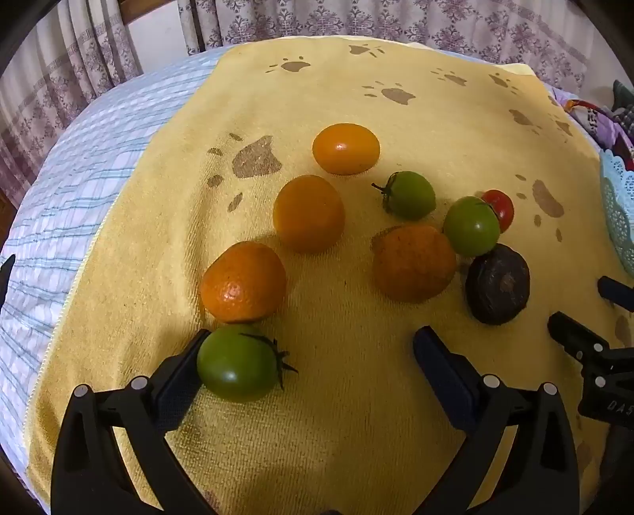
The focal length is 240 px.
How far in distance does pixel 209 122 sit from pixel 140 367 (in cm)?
20.4

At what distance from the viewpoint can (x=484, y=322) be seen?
0.331ft

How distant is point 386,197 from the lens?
0.436ft

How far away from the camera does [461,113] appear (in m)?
0.194

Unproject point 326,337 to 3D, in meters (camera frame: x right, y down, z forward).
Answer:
(0.005, 0.034, 0.106)

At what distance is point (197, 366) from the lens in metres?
0.083

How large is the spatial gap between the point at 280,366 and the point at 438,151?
7.32 inches

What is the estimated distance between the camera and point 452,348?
0.327 feet

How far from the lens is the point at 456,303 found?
111 mm

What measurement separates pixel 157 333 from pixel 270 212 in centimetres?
9.3

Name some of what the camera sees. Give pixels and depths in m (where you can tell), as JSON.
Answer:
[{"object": "blue-checked cloth", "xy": [71, 190]}, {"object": "green tomato", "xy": [237, 363], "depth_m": 0.078}, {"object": "dark purple round fruit", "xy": [497, 283], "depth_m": 0.094}, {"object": "red tomato", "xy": [500, 209], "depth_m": 0.117}, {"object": "mandarin", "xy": [243, 282], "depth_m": 0.092}, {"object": "dull orange", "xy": [414, 262], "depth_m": 0.098}]

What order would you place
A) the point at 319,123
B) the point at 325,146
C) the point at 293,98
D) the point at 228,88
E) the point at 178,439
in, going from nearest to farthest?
the point at 178,439 < the point at 325,146 < the point at 319,123 < the point at 293,98 < the point at 228,88

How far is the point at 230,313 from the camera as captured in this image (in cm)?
9.3

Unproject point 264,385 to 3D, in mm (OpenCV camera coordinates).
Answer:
(-19, 46, 81)

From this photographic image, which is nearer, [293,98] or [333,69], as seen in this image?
[293,98]

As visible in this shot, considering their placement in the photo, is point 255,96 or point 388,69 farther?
point 388,69

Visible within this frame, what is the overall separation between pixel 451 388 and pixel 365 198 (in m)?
0.114

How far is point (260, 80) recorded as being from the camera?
233 millimetres
